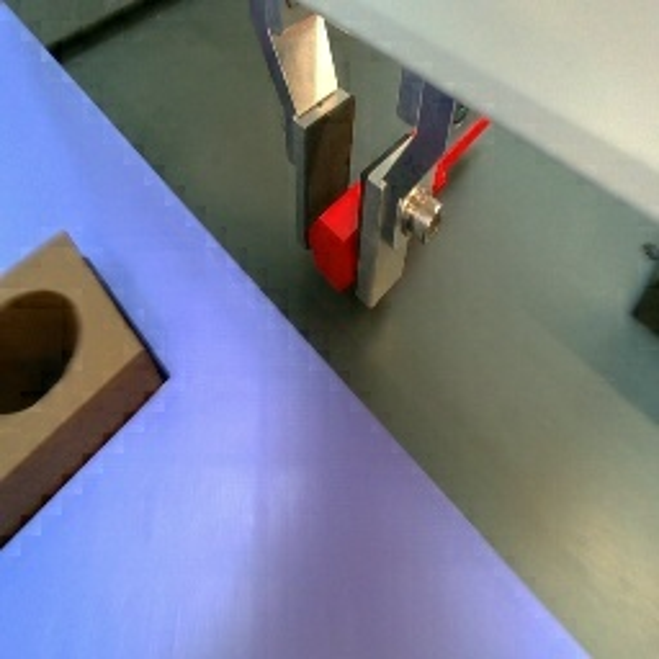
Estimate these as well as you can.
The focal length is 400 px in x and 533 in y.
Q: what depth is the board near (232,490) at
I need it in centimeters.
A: approx. 7.0 centimeters
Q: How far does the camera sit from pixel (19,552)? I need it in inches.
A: approx. 2.6 inches
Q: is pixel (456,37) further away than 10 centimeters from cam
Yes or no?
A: no
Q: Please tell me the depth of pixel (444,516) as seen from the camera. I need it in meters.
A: approx. 0.069 meters
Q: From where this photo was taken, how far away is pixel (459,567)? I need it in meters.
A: approx. 0.066 meters
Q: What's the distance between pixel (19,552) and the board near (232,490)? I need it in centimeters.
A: approx. 3.5 centimeters
